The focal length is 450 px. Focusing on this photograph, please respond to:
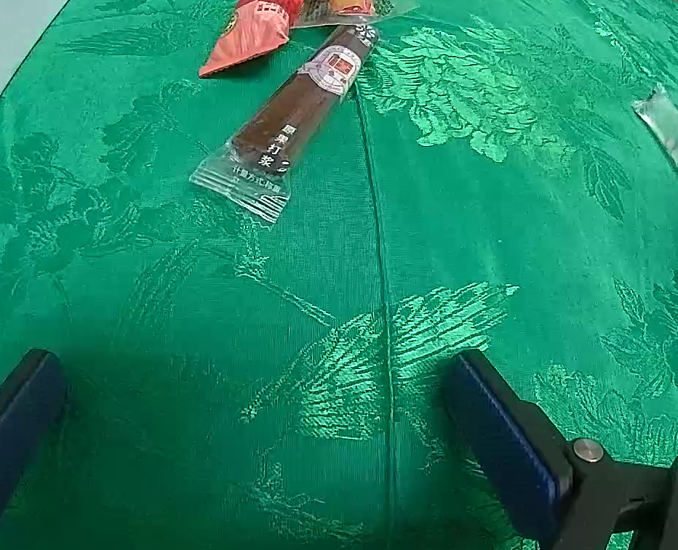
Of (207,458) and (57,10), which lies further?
(57,10)

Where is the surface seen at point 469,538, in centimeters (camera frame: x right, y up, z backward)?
(3.8, -7.0, -10.1)

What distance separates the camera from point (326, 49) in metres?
0.167

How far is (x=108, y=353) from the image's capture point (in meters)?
0.110

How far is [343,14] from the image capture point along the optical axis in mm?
189

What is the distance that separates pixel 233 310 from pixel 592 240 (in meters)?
0.139

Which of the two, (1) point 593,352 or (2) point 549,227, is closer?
(1) point 593,352

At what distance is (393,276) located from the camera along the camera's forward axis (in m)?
0.138

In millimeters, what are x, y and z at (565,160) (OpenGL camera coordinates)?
(106, 48, -182)

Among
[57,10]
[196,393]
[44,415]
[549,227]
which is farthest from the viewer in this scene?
[57,10]

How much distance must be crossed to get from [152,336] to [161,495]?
0.045m

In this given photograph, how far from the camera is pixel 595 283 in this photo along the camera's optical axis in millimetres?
149

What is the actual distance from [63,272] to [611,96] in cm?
30.0

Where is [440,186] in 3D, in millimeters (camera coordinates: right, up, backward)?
(38, 32, -160)

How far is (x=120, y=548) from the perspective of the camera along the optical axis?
3.36 inches

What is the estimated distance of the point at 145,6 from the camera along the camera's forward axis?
0.206 meters

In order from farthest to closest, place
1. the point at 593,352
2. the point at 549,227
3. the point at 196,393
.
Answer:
the point at 549,227 > the point at 593,352 > the point at 196,393

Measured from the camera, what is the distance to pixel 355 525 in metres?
0.100

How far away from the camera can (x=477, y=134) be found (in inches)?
7.10

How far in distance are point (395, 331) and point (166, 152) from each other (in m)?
0.102

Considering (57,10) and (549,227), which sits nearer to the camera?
(549,227)

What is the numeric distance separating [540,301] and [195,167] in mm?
128

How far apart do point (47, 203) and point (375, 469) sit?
5.32 inches
